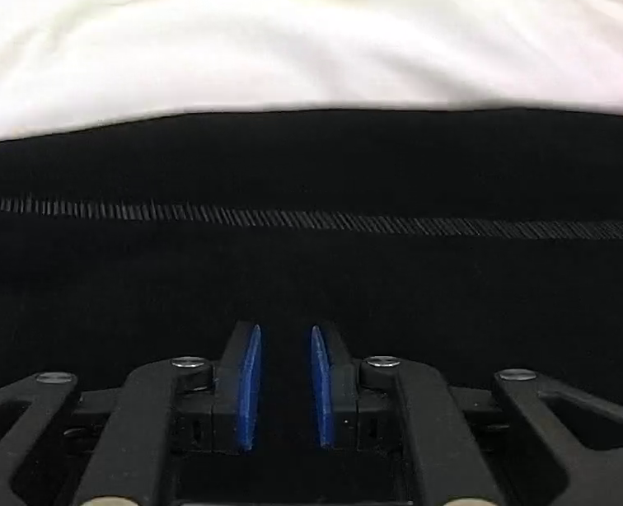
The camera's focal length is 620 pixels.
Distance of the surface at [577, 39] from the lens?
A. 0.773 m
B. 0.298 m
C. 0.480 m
B

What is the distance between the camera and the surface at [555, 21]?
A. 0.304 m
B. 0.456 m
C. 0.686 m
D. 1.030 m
A

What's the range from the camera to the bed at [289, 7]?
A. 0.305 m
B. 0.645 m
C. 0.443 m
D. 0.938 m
A

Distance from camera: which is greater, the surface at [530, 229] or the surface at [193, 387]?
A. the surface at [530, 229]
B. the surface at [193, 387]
A

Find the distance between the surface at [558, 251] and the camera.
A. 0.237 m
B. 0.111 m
A

